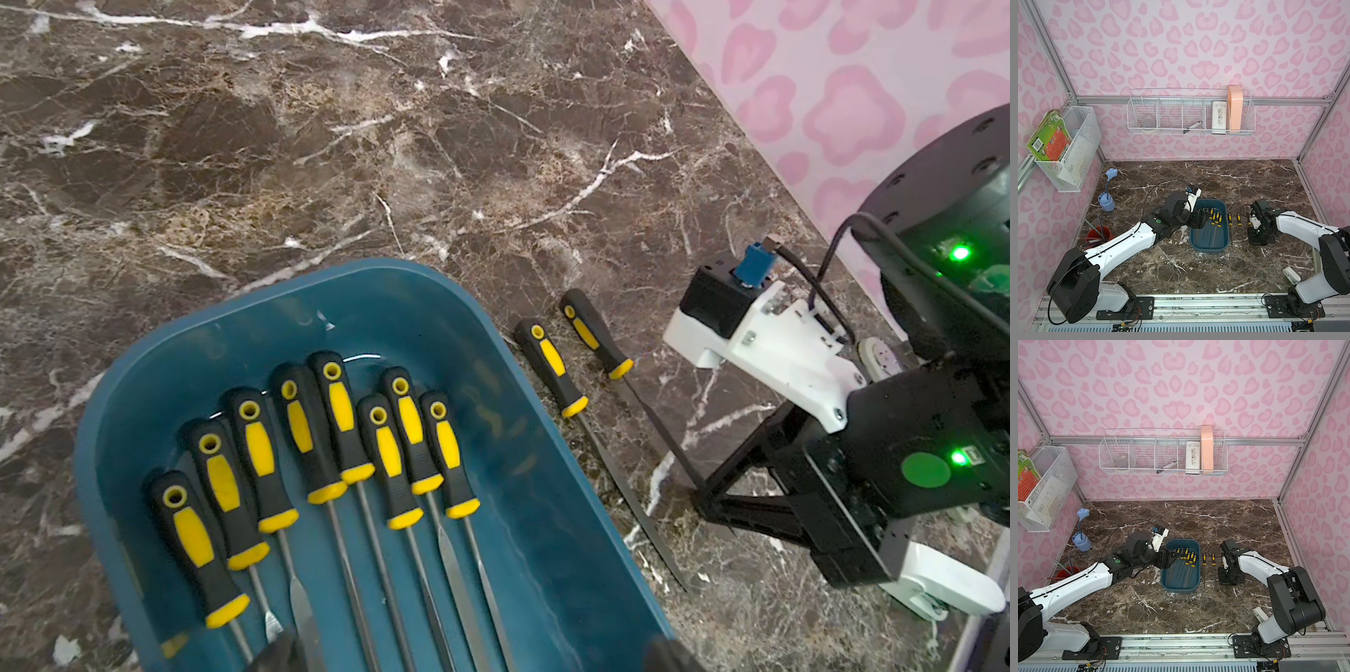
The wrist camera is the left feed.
Figure out whether the blue box at pixel x=128, y=422 lies left or right of the hand.
=> left
Distance the end effector must still advance to draw even with the files at pixel x=340, y=422 in millimeters? A rough figure will do. Digits only.
=> 150
how much further forward from the fingertips to the blue box at pixel x=128, y=422
Answer in millimeters. A rough figure will do. Digits only.
=> 102
My fingers vs the files at pixel x=340, y=422: how far apart, left to right in millimeters? A rough figure will do.
=> 63 to the left
